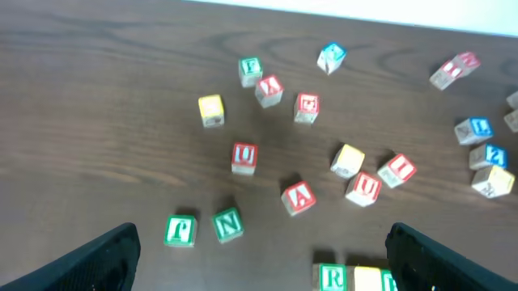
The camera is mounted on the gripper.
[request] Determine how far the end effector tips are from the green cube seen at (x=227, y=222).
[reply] 21.3 cm.
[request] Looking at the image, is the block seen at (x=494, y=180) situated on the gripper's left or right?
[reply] Right.
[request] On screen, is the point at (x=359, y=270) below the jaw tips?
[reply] Yes.
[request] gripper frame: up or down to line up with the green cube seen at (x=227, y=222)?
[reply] Down.
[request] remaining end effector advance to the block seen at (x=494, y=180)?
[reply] 22.6 cm.
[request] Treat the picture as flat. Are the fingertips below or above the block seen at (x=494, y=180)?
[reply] Below.
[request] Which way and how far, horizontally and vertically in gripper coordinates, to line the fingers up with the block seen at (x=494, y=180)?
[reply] Right 31.5 cm, down 12.5 cm.
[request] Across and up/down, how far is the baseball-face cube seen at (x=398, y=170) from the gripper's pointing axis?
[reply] Right 18.1 cm, down 10.8 cm.
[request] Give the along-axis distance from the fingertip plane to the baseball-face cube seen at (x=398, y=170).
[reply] 22.5 cm.
